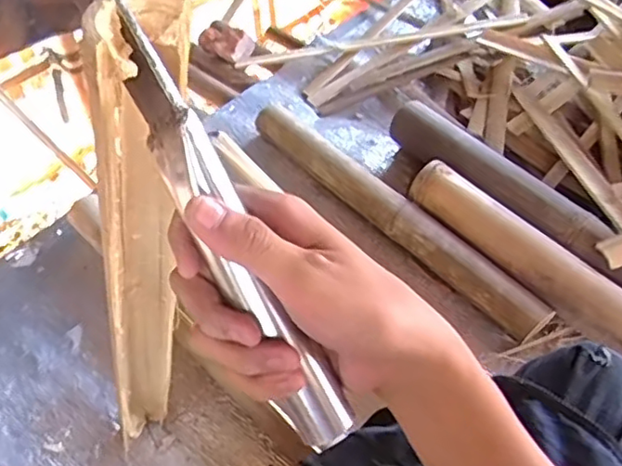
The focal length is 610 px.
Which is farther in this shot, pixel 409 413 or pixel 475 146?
pixel 475 146

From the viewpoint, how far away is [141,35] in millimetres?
274

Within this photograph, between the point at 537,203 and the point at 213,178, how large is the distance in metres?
0.59

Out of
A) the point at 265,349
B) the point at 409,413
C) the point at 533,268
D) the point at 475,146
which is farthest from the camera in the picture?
the point at 475,146

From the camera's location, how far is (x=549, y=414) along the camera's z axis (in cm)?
49.4

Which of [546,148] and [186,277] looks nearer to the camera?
[186,277]

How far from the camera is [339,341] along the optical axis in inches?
11.53

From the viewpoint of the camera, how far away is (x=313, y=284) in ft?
0.92

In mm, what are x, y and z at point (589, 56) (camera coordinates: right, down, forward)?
(426, -271, 921)

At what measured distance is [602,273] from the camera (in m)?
0.71

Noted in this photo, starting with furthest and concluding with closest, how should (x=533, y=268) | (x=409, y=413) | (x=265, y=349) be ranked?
(x=533, y=268)
(x=409, y=413)
(x=265, y=349)

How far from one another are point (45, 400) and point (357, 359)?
0.52 m

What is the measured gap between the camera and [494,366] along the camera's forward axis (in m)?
0.72

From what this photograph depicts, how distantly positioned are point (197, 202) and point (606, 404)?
1.338 ft

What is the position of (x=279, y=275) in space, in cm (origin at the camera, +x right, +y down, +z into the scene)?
(-1.4, 1.9, 27.9)

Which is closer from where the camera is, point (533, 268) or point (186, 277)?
point (186, 277)

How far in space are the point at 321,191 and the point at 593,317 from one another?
1.323 ft

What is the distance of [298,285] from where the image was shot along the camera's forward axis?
279 mm

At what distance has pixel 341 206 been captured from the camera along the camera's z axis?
2.884 ft

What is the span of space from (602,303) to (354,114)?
49.6 centimetres

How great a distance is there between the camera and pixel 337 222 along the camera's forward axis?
2.896 feet

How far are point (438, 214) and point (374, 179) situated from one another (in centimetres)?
10.1

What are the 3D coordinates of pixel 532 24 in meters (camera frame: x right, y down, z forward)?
(0.376, -0.353, 1.023)
